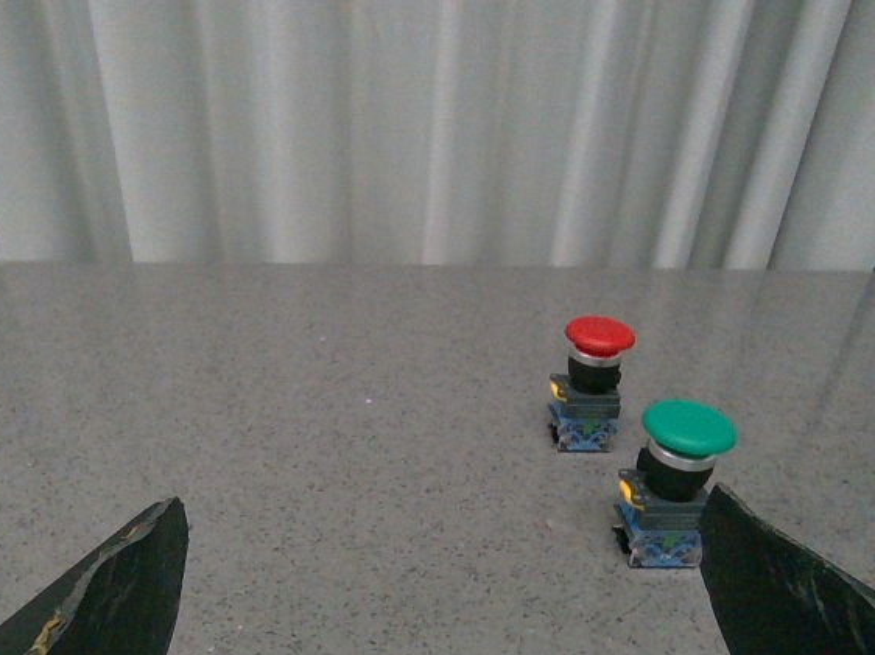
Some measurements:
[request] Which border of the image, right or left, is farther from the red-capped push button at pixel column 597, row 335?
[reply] left
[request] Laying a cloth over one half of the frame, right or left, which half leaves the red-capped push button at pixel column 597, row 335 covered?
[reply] right
